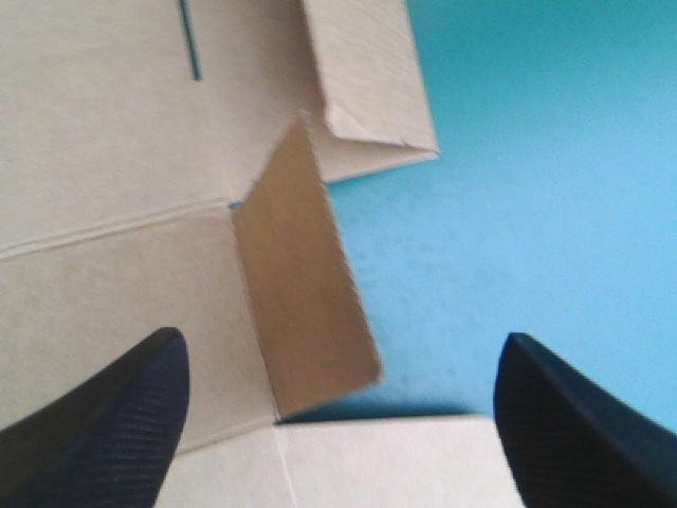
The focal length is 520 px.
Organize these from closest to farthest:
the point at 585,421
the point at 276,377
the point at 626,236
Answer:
1. the point at 585,421
2. the point at 276,377
3. the point at 626,236

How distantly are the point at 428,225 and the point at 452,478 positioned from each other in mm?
119

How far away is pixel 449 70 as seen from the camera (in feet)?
0.87

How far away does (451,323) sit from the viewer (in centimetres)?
25.2

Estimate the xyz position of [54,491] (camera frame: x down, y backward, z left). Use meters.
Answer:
(0.034, -0.067, 0.036)

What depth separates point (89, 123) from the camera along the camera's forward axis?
0.23 m

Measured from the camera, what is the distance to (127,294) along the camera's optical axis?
22.7cm

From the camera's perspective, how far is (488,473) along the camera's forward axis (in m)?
0.25

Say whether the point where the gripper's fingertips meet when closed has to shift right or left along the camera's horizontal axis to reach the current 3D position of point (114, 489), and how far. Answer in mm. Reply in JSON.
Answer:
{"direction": "left", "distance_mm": 38}

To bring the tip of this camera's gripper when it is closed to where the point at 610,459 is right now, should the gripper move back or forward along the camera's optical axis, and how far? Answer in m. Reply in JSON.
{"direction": "back", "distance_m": 0.047}

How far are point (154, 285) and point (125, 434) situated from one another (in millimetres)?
146

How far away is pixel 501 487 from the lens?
249 mm

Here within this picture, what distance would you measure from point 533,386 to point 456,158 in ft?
0.57

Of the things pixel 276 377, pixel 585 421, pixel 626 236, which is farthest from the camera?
pixel 626 236

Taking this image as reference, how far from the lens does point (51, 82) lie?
0.23 metres

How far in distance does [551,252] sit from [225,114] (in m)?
0.17

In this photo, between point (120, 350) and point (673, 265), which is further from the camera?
point (673, 265)

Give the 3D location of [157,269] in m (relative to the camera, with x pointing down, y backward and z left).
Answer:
(0.018, -0.230, 0.079)

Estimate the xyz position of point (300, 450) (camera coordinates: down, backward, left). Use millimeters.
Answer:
(98, -234, 16)

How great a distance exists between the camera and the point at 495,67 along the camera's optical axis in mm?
271

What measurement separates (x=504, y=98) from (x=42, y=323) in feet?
0.78

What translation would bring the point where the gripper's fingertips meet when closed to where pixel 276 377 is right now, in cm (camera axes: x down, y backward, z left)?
(3.1, -10.2, 2.7)

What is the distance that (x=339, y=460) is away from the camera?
0.775ft

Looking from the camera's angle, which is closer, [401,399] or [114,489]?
[114,489]

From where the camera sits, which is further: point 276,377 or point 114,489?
point 276,377

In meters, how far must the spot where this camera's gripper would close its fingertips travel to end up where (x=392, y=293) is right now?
0.13

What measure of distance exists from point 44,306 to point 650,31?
333 millimetres
